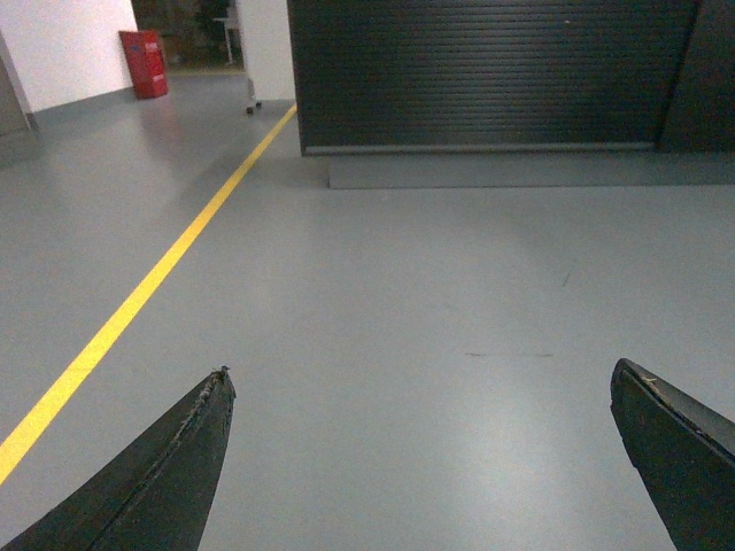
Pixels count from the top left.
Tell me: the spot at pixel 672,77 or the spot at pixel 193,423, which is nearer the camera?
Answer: The spot at pixel 193,423.
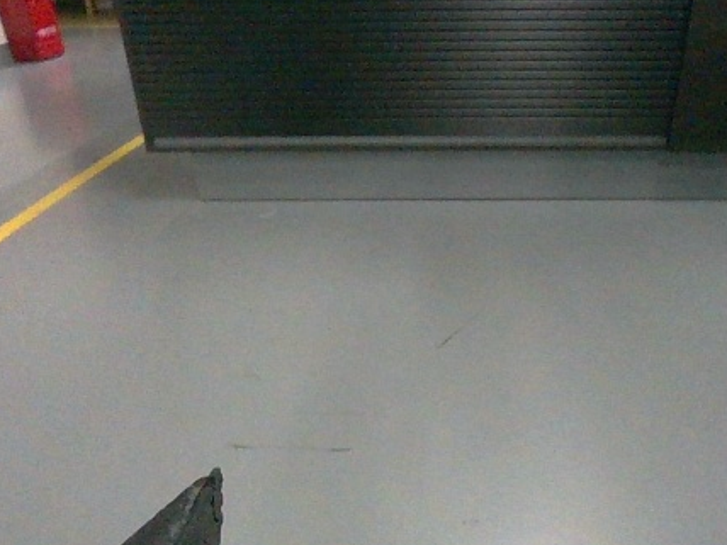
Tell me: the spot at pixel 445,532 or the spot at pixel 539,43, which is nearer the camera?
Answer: The spot at pixel 445,532.
